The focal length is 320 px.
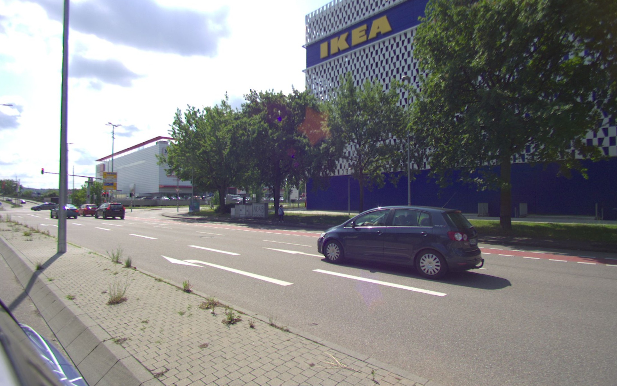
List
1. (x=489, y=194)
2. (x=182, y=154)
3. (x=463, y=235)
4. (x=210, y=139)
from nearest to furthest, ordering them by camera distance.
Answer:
(x=463, y=235) < (x=489, y=194) < (x=182, y=154) < (x=210, y=139)

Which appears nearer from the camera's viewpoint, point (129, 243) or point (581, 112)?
point (129, 243)

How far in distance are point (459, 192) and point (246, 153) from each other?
2223 centimetres

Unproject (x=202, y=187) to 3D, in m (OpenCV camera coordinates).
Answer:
(-15.86, -0.67, 50.25)

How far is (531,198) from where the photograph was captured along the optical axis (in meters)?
29.2

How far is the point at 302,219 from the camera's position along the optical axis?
1210 inches

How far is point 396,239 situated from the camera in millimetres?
7276

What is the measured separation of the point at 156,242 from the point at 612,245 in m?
18.9

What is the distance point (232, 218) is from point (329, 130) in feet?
58.1

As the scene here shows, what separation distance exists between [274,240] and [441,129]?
1211 centimetres

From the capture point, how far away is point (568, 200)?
2742 cm

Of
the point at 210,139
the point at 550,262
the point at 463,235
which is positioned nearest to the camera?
the point at 463,235

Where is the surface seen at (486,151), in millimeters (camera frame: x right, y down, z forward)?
(10473, -2287, 18392)

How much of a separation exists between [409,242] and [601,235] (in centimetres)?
1597

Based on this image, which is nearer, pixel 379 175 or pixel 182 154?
pixel 379 175

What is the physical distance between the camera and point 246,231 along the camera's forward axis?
19950 mm

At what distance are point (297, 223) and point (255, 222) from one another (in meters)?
4.30

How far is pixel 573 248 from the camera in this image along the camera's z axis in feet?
44.3

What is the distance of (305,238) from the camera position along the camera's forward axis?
1560 centimetres

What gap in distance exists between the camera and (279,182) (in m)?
30.9

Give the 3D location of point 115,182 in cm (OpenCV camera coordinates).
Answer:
(-3051, -150, 5196)

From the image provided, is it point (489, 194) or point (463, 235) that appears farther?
point (489, 194)

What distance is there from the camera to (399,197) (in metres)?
38.1
